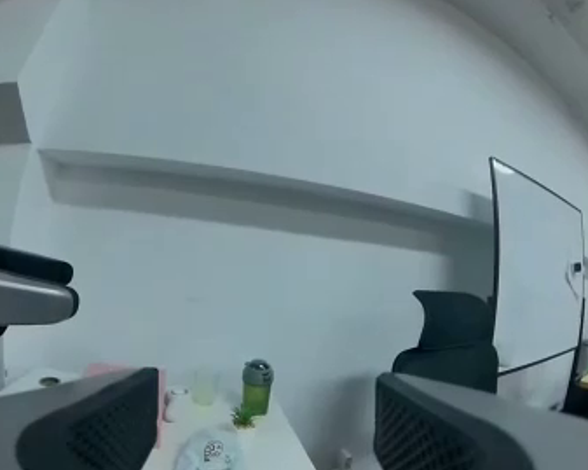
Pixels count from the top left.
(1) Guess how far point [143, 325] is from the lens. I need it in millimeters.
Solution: 785 mm
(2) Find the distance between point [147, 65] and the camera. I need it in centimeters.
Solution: 72.5 cm
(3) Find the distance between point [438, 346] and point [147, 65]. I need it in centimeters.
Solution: 125.4 cm
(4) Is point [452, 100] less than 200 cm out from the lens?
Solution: yes
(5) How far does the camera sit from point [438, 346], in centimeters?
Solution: 65.3 cm
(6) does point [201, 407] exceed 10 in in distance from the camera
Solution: yes
